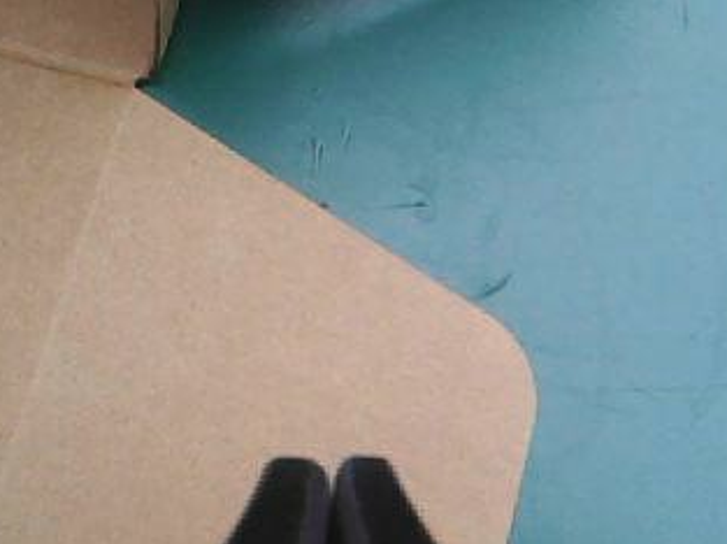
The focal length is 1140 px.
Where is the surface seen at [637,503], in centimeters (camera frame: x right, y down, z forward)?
(5.3, 4.4, 22.6)

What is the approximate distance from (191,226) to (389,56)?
55 millimetres

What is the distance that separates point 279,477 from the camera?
112mm

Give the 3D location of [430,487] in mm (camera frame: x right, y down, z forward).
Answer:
(13, 42, 225)

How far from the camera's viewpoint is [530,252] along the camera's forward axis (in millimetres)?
234

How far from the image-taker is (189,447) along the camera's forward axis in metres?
0.23

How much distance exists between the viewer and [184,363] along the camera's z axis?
0.749 ft

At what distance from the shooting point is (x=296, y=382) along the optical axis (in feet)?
0.75

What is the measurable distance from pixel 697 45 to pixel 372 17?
0.224 feet

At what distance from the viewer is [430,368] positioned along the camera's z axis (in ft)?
0.75

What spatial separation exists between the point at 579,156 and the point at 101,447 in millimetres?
113

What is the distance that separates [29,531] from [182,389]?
40 millimetres

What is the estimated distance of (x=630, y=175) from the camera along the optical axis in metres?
0.24

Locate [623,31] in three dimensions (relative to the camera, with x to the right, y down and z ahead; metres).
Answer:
(0.055, -0.051, 0.244)

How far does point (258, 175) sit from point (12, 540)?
0.283ft

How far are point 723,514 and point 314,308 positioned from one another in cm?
8.8

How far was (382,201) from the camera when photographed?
23.6cm

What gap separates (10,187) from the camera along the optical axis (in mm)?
234
